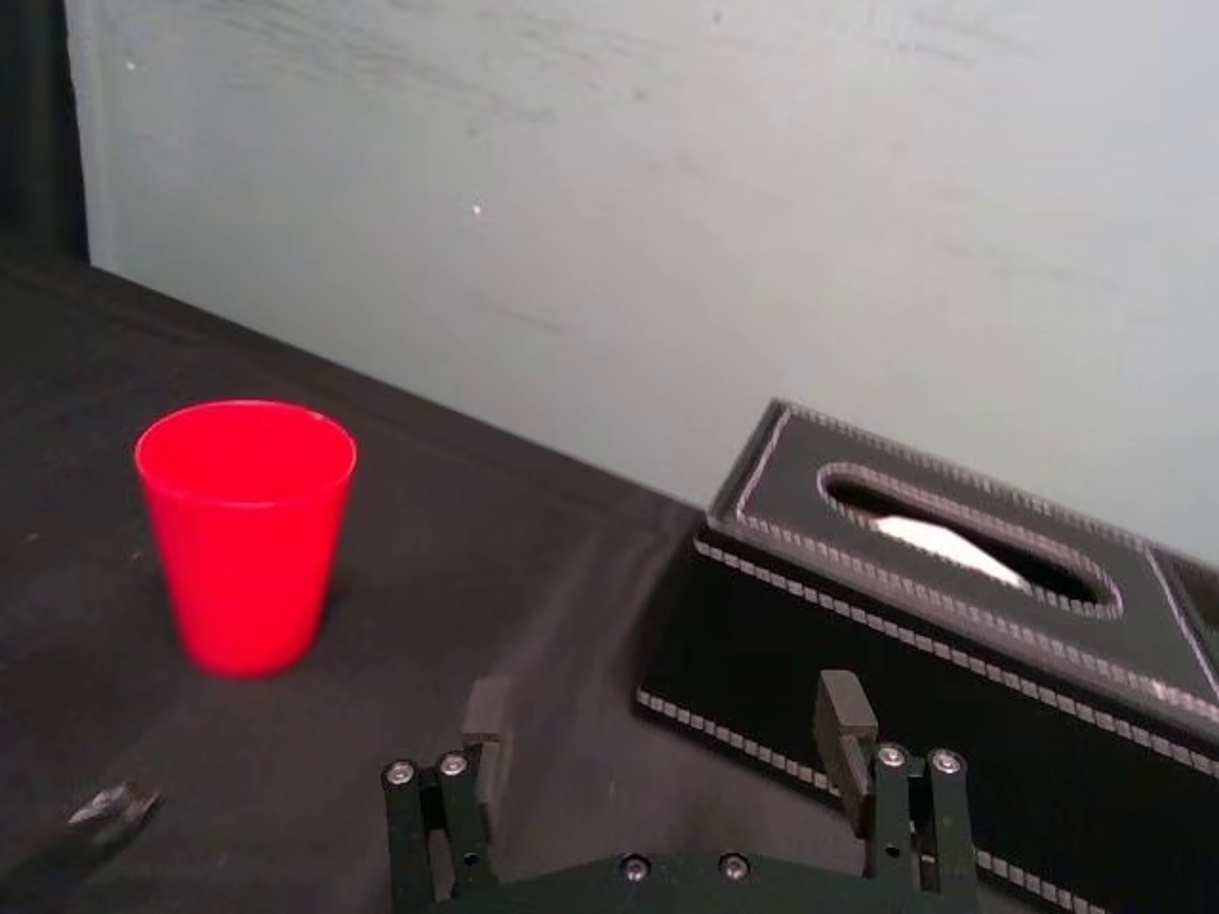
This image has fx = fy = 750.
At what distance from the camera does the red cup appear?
22.1 cm

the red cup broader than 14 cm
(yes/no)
no

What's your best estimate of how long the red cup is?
9.5 cm

